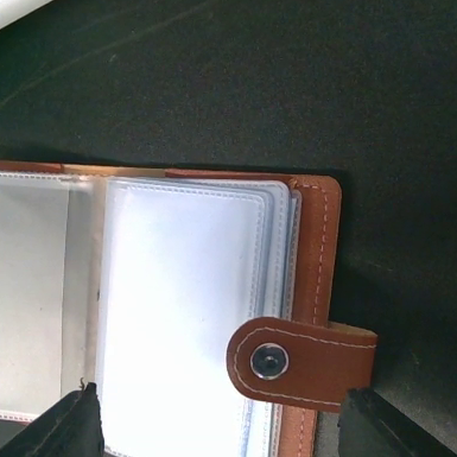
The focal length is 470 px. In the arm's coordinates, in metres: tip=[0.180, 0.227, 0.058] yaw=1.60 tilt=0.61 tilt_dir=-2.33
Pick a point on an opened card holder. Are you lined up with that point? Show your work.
Opened card holder: pixel (141, 323)
Where the gripper would land if lowered straight down: (259, 383)
Error right in the picture ≈ -0.047 m
Error up in the picture ≈ 0.008 m
Picture right, in the arm's axes = (cos(yaw), sin(yaw)) = (cos(1.60), sin(1.60)) = (-0.029, 1.000)
Picture up, in the arm's axes = (-sin(yaw), cos(yaw)) = (-1.000, -0.029)
Move = error right × picture right + error up × picture up = -0.047 × (-0.029, 1.000) + 0.008 × (-1.000, -0.029) = (-0.007, -0.047) m
New position = tip + move = (0.180, 0.227) + (-0.007, -0.047) = (0.173, 0.180) m
Length of the move = √((-0.007)² + (-0.047)²) = 0.048 m
Lined up (within 0.02 m)? 0.048 ≥ 0.02, so no
